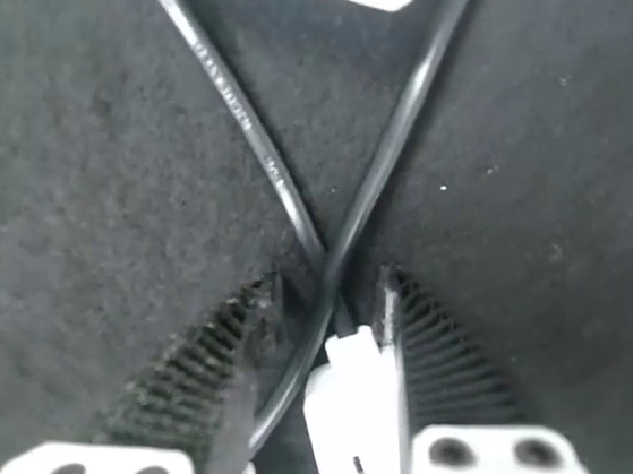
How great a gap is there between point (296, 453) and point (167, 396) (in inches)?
2.10

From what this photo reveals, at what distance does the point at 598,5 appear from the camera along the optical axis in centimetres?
9.4

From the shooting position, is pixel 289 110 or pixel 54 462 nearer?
pixel 54 462

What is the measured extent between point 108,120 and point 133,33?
0.057ft

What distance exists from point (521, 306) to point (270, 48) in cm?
7.8

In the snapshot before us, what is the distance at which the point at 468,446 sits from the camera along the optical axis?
0.077m

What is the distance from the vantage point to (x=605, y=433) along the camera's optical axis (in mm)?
128

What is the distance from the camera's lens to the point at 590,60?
3.89 inches

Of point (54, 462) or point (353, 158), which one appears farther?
point (353, 158)

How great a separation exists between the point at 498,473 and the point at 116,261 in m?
0.082

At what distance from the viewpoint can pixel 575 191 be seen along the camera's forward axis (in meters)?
0.108

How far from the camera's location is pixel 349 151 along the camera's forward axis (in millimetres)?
103

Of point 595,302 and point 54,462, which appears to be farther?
point 595,302

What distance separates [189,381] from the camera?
0.306ft

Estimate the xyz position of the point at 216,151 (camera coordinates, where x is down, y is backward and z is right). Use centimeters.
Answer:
(-1.7, -10.2, -2.0)

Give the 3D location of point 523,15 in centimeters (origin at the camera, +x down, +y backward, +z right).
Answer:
(-4.1, -9.4, 3.9)

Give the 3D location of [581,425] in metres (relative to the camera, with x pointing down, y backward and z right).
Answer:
(0.046, -0.127, 0.065)

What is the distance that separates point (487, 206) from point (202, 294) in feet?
0.211

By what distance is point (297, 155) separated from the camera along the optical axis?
4.14 inches

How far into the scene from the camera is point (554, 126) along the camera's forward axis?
0.339 feet

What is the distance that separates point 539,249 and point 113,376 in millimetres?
100
